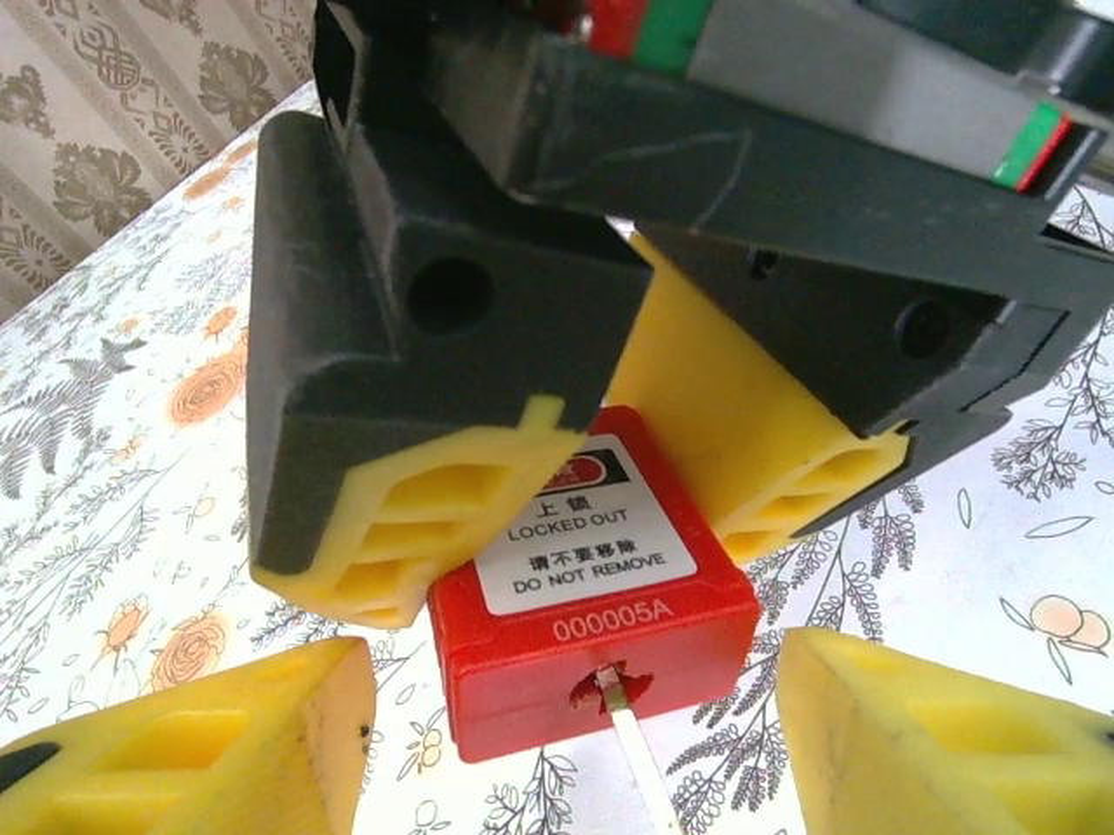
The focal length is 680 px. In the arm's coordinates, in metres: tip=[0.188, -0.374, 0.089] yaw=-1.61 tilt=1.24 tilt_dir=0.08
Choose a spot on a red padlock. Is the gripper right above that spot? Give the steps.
Red padlock: pixel (592, 594)
Spot straight below the gripper: (576, 666)
Error right in the image ≈ 0.008 m
Error up in the image ≈ 0.000 m
Image right, in the arm's axes = (cos(yaw), sin(yaw)) = (cos(-1.61), sin(-1.61)) = (-0.039, -0.999)
Image up, in the arm's axes = (-sin(yaw), cos(yaw)) = (0.999, -0.039)
Move = error right * image right + error up * image up = 0.008 * (-0.039, -0.999) + 0.000 * (0.999, -0.039) = (0.000, -0.008) m
Goal = tip + move = (0.188, -0.374) + (0.000, -0.008) = (0.188, -0.382) m
Distance to move = sqrt(0.000^2 + (-0.008)^2) = 0.008 m
Lined up (within 0.02 m)? 0.008 < 0.02, so yes
